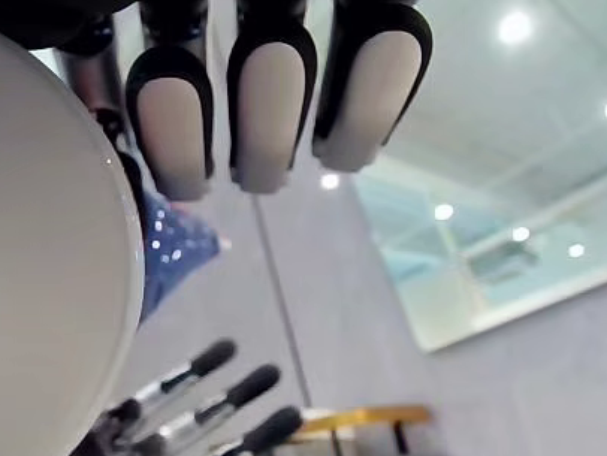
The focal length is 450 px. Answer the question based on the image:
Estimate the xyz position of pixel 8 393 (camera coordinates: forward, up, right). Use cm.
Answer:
(5.9, -2.3, -4.1)

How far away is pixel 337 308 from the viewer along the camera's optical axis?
26.56 inches

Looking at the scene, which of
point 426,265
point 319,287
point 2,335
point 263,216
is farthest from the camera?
point 263,216

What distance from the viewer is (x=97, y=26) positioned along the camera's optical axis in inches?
3.37

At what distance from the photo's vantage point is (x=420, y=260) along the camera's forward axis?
0.586 m

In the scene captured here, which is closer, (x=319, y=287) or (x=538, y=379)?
(x=538, y=379)

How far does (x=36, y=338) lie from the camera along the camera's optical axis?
0.059m

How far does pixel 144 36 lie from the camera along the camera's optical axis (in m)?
0.094

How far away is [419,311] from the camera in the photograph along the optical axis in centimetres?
57.4

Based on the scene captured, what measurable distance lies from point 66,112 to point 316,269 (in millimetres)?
669

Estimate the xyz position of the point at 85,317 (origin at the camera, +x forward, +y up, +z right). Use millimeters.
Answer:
(63, -13, -32)

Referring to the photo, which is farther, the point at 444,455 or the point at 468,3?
the point at 468,3

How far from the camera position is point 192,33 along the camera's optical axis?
0.275 feet

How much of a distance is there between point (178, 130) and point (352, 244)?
59.0 centimetres

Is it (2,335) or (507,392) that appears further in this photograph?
(507,392)

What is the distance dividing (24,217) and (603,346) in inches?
19.31

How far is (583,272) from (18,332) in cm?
49.2

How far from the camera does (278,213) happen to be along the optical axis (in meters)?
0.818

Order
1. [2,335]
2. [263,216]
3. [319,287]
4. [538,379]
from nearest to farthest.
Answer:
1. [2,335]
2. [538,379]
3. [319,287]
4. [263,216]

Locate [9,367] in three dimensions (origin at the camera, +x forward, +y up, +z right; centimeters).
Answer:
(5.8, -1.9, -4.0)

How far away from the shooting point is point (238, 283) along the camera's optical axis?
85.6cm

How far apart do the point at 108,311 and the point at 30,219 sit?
0.018m

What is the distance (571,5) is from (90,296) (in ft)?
2.337
